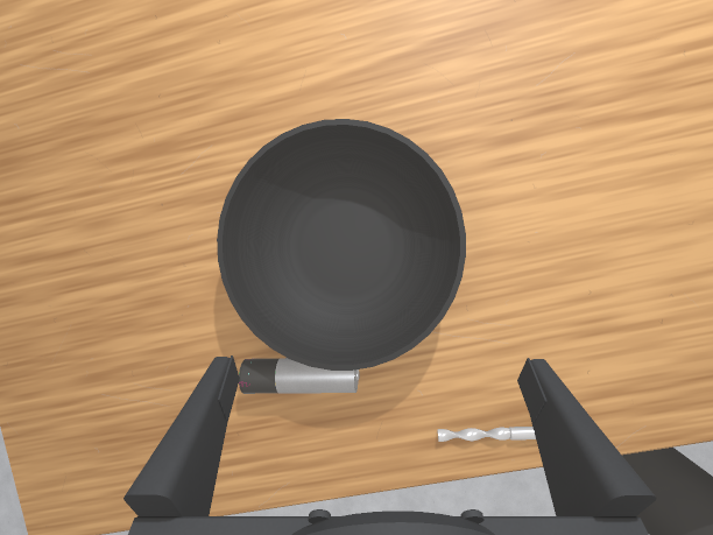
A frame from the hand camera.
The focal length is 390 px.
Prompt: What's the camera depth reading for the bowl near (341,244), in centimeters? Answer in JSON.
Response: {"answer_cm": 24.2}

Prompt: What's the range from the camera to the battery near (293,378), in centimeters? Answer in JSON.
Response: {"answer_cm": 23.3}

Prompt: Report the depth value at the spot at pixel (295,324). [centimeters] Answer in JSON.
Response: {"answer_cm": 23.2}

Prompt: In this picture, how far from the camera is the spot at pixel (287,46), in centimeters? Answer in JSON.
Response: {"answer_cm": 24.2}

